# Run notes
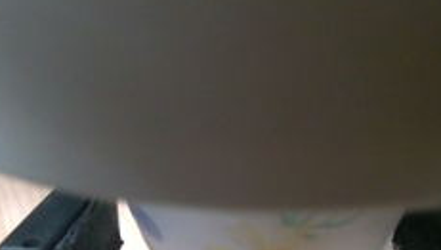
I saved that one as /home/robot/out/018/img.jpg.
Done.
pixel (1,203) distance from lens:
26.2 centimeters
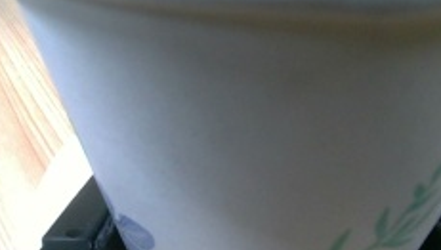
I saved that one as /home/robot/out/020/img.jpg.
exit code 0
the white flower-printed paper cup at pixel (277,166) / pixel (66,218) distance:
4.8 centimeters
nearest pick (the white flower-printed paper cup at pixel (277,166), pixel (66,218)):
the white flower-printed paper cup at pixel (277,166)
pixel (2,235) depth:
13.1 centimeters
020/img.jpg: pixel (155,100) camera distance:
4.1 centimeters
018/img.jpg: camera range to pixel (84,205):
7.9 centimeters
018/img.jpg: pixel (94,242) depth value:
7.9 centimeters
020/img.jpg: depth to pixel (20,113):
16.7 centimeters
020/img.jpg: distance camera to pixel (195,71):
3.7 centimeters
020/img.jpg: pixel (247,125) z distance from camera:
4.0 centimeters
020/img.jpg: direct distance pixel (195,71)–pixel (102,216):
4.8 centimeters
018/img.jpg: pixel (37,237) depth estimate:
6.8 centimeters
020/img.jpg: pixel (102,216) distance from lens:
7.6 centimeters
